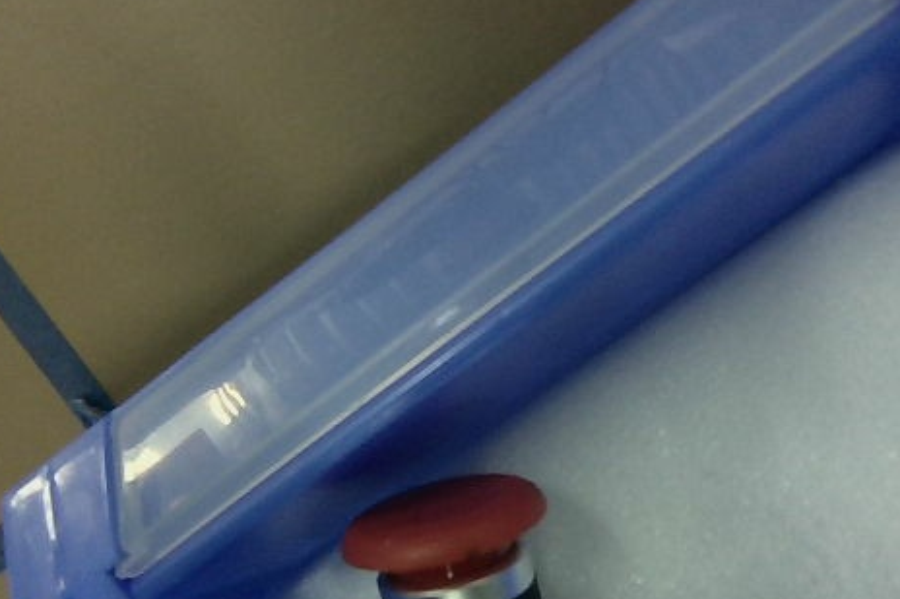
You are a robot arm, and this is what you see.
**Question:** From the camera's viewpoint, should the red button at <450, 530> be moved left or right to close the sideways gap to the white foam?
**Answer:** right

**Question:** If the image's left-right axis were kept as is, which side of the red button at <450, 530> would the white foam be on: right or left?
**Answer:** right

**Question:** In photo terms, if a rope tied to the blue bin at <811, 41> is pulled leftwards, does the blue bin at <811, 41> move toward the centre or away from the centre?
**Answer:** toward the centre

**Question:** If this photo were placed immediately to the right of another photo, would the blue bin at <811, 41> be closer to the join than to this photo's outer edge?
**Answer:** no

